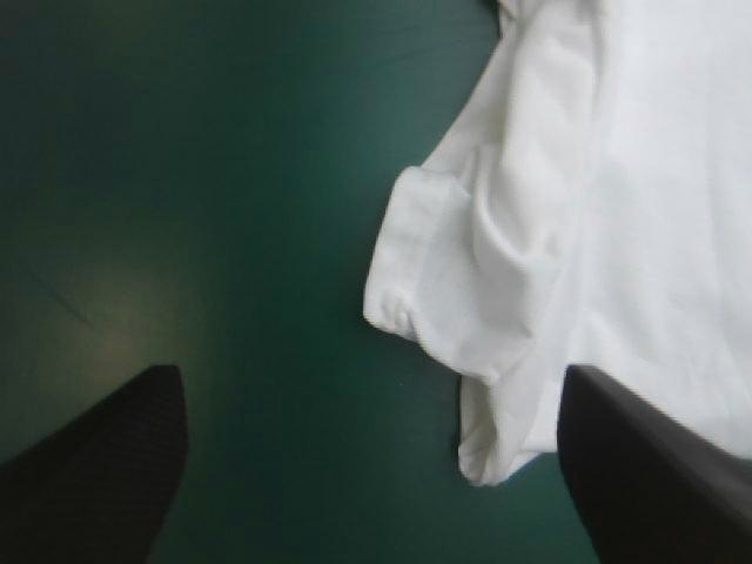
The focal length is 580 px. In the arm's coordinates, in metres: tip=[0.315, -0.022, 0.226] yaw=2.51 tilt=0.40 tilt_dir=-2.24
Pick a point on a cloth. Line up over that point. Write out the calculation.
Cloth: at (615, 288)
Spot straight below the gripper: (370, 334)
Offset right in the picture ≈ 0.104 m
Offset up in the picture ≈ 0.018 m
Picture right, in the arm's axes = (cos(yaw), sin(yaw)) = (cos(2.51), sin(2.51)) = (-0.807, 0.590)
Picture up, in the arm's axes = (-sin(yaw), cos(yaw)) = (-0.590, -0.807)
Move = offset right · picture right + offset up · picture up = 0.104 · (-0.807, 0.590) + 0.018 · (-0.590, -0.807) = (-0.095, 0.047) m
Goal = tip + move = (0.315, -0.022) + (-0.095, 0.047) = (0.220, 0.025) m
Distance to move = √((-0.095)² + 0.047²) = 0.106 m
Lined up already (within 0.02 m)? 0.106 ≥ 0.02, so no
